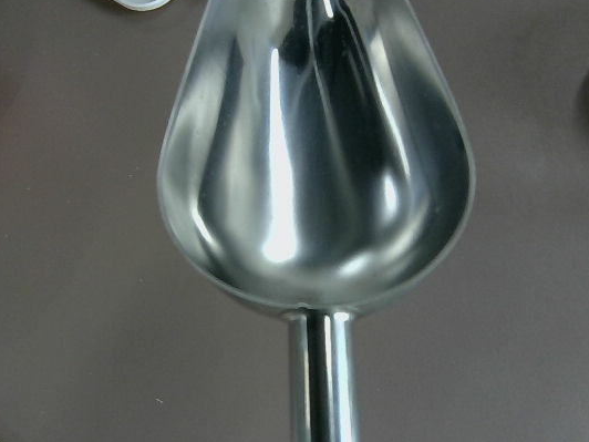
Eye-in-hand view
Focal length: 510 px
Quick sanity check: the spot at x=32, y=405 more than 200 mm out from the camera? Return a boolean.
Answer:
True
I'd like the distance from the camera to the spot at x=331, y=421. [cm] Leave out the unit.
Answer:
11.3
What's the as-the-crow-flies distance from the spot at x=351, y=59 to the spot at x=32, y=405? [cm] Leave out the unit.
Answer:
35.7
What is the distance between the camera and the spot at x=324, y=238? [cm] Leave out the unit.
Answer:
15.6
